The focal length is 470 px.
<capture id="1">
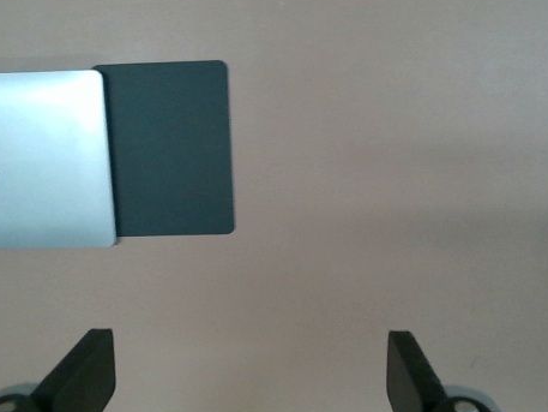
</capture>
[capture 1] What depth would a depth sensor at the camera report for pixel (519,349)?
Maybe 59.9cm.
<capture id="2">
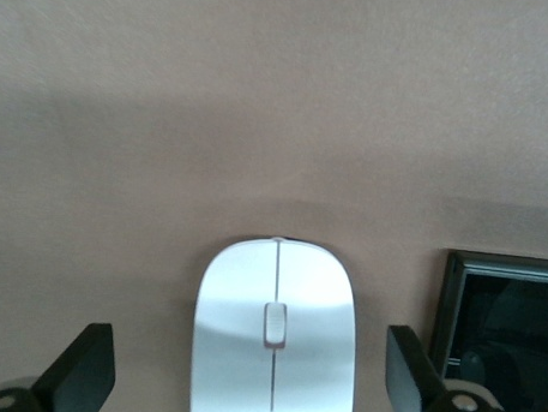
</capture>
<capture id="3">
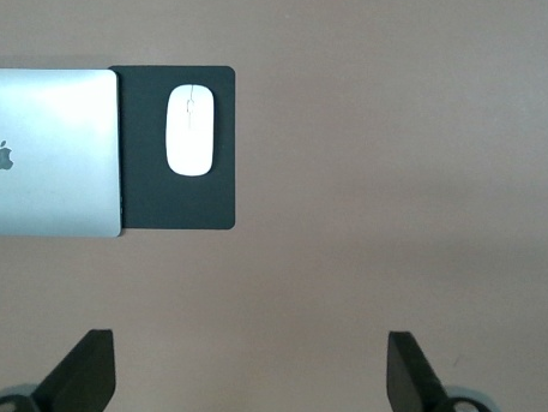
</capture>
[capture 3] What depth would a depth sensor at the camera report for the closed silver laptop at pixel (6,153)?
That's 58.4cm.
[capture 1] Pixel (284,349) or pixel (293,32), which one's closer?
The closer one is pixel (293,32).
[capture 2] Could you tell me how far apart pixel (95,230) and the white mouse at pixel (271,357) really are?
My estimate is 7.9cm.
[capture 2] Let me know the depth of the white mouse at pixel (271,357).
Roughly 16.0cm from the viewpoint.
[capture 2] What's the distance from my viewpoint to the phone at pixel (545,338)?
About 16.9cm.
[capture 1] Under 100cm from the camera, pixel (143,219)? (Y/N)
Y
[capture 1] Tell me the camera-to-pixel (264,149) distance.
Its depth is about 55.1cm.
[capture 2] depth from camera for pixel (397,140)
The depth is 16.4cm.
